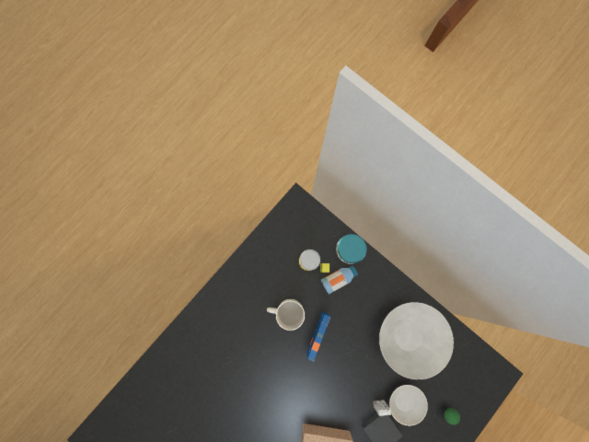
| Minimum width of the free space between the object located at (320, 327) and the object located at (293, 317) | 47 mm |
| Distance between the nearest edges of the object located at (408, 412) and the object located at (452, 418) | 55 mm |
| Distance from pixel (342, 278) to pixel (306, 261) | 143 mm |
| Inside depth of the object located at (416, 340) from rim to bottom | 62 mm |
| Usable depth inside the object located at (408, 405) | 29 mm |
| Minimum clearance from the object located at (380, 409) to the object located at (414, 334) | 88 mm |
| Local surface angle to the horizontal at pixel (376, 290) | 0 deg |
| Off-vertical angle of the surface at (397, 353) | 47 deg |
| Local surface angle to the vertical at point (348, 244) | 90 deg |
